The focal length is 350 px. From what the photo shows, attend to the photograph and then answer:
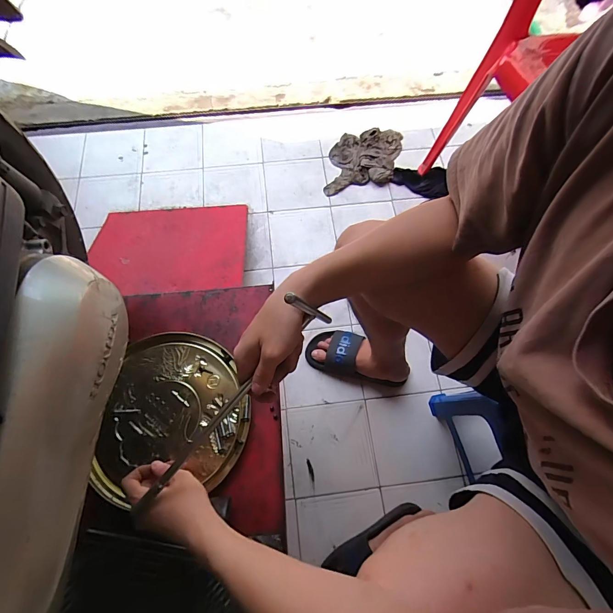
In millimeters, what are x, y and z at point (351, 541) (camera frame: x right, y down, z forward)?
(98, 516, 765)

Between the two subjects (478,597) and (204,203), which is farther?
(204,203)

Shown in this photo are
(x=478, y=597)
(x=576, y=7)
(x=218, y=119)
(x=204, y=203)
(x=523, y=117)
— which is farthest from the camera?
(x=576, y=7)

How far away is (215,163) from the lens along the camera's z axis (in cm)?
117.2

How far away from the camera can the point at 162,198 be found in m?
1.12

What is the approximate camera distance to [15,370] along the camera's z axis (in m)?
0.25

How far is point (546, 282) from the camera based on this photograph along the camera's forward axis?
0.27 meters

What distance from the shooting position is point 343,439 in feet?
2.81

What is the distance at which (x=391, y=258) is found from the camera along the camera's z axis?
15.76 inches

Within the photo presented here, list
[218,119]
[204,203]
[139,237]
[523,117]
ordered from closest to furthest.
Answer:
[523,117] → [139,237] → [204,203] → [218,119]

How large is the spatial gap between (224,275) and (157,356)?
1.102 feet

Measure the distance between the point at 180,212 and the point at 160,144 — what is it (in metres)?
0.31

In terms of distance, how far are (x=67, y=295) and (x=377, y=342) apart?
0.55 m

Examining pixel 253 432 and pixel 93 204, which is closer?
pixel 253 432

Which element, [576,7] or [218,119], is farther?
[576,7]

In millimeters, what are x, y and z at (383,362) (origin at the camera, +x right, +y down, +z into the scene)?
(174, 126, 783)

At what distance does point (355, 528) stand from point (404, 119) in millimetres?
1341

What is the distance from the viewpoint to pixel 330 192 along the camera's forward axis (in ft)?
3.68

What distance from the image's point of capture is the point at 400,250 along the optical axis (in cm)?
40.0

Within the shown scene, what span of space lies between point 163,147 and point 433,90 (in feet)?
3.39

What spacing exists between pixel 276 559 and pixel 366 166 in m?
1.07

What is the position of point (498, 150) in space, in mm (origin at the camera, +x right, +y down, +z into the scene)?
(170, -138, 308)

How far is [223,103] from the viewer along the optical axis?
4.315 feet
